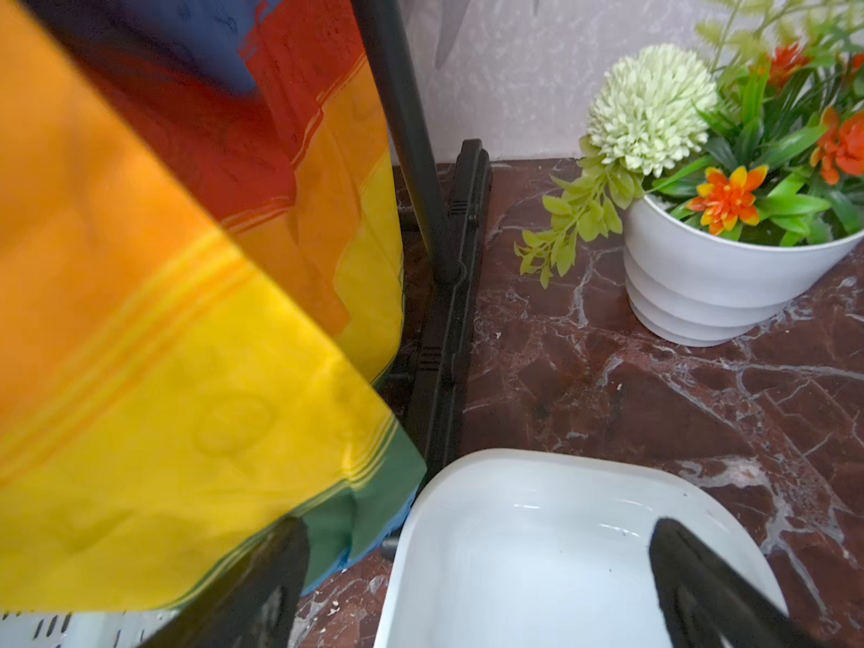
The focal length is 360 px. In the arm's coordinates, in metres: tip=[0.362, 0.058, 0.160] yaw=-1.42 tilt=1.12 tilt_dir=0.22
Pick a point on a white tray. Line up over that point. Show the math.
White tray: pixel (522, 565)
Going straight down, the gripper lands at: (516, 582)
Gap right in the image: about 0.004 m
Gap up in the image: about 0.007 m
Image right, in the arm's axes = (cos(yaw), sin(yaw)) = (cos(-1.42), sin(-1.42)) = (0.150, -0.989)
Image up, in the arm's axes = (-sin(yaw), cos(yaw)) = (0.989, 0.150)
Move = gap right * image right + gap up * image up = 0.004 * (0.150, -0.989) + 0.007 * (0.989, 0.150) = (0.008, -0.003) m
Target = tip + move = (0.362, 0.058) + (0.008, -0.003) = (0.370, 0.055) m
Distance to move = sqrt(0.008^2 + (-0.003)^2) = 0.009 m
Lined up already (within 0.02 m)? 0.009 < 0.02, so yes
